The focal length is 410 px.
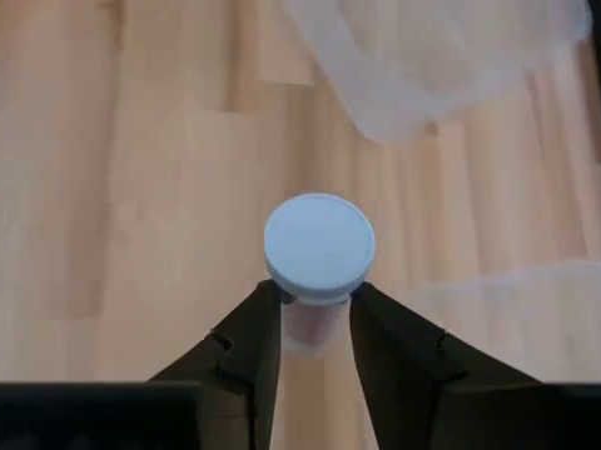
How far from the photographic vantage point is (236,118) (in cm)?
28.0

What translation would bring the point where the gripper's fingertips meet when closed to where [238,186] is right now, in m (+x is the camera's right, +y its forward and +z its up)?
(-0.047, 0.161, 0.045)

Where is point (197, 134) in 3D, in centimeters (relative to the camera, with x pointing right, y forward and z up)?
(-7.0, 27.1, 6.1)

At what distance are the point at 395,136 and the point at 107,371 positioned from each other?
0.248m

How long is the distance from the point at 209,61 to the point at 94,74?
0.077m

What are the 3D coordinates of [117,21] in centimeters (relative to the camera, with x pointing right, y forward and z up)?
(-12.7, 27.4, 14.1)

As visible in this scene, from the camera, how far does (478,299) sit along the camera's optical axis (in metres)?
0.294

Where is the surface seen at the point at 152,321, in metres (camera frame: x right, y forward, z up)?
(-0.090, 0.242, -0.059)

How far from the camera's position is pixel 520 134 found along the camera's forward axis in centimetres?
33.1

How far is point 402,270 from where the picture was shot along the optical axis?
11.22 inches

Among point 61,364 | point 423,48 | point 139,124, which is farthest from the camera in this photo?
point 423,48

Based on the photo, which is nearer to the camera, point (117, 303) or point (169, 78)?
point (117, 303)

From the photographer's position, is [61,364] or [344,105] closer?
[61,364]

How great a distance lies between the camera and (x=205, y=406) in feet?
0.114

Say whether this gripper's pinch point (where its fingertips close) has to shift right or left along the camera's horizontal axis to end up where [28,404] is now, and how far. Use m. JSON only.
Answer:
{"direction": "left", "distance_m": 0.029}

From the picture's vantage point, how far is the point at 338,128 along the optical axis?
11.64 inches

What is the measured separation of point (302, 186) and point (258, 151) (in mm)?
38

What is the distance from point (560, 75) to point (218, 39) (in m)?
0.286

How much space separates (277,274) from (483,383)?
47 millimetres

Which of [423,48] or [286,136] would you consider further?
[423,48]

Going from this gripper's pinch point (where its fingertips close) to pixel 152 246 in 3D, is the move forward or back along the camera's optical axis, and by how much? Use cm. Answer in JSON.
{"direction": "forward", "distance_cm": 14.1}

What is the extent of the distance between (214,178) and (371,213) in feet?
0.363

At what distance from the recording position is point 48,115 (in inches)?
9.90

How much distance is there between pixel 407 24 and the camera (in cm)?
32.7

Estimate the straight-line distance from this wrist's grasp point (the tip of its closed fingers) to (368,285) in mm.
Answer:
14

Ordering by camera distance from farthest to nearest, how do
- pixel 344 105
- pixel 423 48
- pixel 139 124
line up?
pixel 423 48 → pixel 344 105 → pixel 139 124

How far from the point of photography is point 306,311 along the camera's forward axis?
0.100 metres
